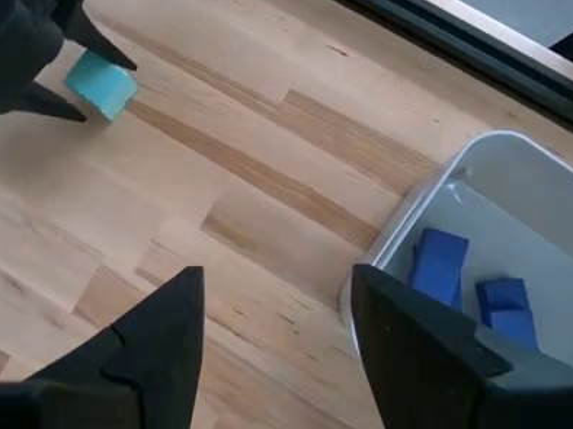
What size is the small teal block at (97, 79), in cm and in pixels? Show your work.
True size ≈ 4.0 cm
Opposite edges: (76, 62), (127, 103)
Size in the image = sqrt((127 - 76)^2 + (103 - 62)^2) = 65 px
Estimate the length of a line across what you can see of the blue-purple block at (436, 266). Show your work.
True size ≈ 2.8 cm
Opposite edges: (413, 264), (461, 270)
Size in the image = sqrt((461 - 413)^2 + (270 - 264)^2) = 48 px
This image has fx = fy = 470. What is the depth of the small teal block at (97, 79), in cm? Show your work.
Distance from the camera = focal length * true size / size in the image = 470 * 4.0 / 65 = 28.9 cm
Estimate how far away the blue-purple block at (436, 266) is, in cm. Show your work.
Distance from the camera = focal length * true size / size in the image = 470 * 2.8 / 48 = 27.4 cm
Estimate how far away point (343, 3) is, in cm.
33.4
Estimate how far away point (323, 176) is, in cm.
32.1
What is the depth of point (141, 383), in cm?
6.0
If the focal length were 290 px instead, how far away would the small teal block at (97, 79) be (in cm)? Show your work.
Distance from the camera = focal length * true size / size in the image = 290 * 4.0 / 65 = 17.8 cm
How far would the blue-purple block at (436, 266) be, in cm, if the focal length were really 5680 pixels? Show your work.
Distance from the camera = focal length * true size / size in the image = 5680 * 2.8 / 48 = 331.3 cm
